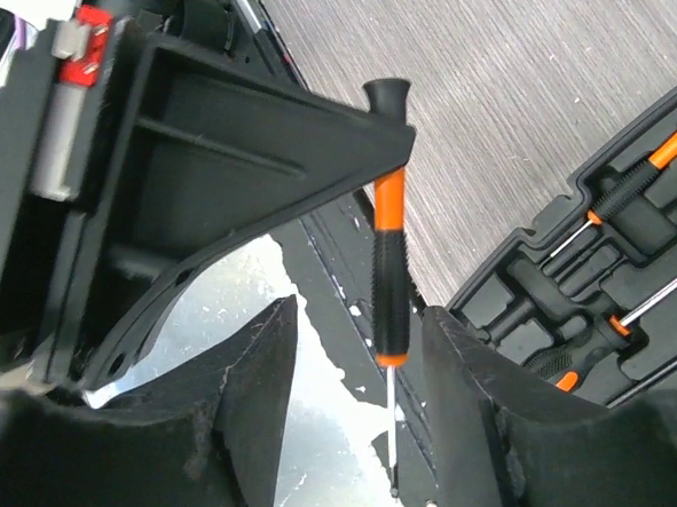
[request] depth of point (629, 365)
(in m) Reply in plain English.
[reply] In camera coordinates, point (629, 365) has a depth of 0.293 m.
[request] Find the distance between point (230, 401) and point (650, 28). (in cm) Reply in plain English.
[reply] In the real scene, point (230, 401) and point (650, 28) are separated by 33.9 cm, point to point.
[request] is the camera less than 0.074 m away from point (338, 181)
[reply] No.
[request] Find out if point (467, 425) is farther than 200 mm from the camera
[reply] No.
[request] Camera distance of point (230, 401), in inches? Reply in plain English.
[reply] From the lens, point (230, 401) is about 2.9 in away.
